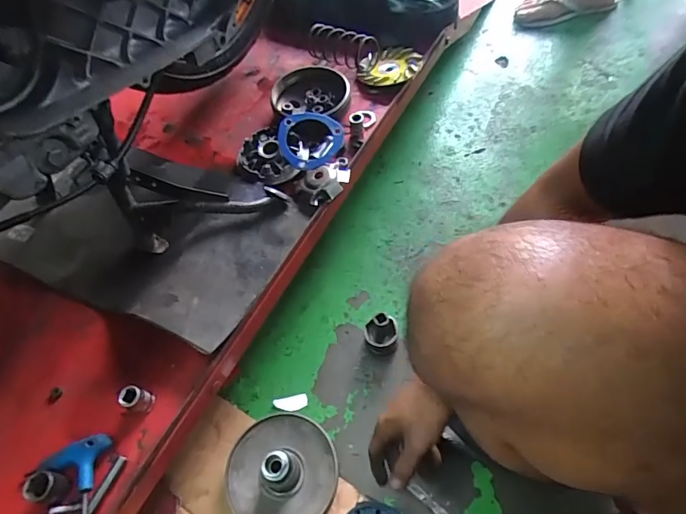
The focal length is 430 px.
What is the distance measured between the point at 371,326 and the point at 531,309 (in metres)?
0.464

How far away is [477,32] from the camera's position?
1.037 metres

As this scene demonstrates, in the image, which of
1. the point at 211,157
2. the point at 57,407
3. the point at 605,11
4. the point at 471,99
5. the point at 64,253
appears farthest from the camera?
the point at 605,11

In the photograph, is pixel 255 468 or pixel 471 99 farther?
pixel 471 99

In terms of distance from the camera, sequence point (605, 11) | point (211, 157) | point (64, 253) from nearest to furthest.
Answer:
1. point (64, 253)
2. point (211, 157)
3. point (605, 11)

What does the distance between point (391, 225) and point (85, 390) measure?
525mm

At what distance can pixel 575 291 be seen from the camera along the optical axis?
0.191m

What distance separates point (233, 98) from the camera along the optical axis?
2.560 feet

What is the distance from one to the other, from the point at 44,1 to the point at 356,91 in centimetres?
46.2

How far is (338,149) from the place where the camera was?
679 millimetres

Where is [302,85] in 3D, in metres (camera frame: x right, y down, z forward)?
(-0.072, -0.306, 0.766)

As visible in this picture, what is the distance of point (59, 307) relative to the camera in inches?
23.15

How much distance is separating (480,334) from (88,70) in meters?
0.504

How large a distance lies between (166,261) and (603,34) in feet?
3.616

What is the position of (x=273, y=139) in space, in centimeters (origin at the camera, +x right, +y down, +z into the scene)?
(-11.1, -18.8, 69.1)

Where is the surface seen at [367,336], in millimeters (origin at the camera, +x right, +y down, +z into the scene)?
(36, 118, 639)

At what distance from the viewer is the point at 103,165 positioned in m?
0.496

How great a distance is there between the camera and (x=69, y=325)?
22.53 inches

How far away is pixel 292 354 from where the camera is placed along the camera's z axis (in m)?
0.677

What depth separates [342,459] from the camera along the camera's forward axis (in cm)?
59.3

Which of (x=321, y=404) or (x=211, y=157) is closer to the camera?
(x=321, y=404)

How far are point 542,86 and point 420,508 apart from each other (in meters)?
0.862

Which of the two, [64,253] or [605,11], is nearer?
[64,253]
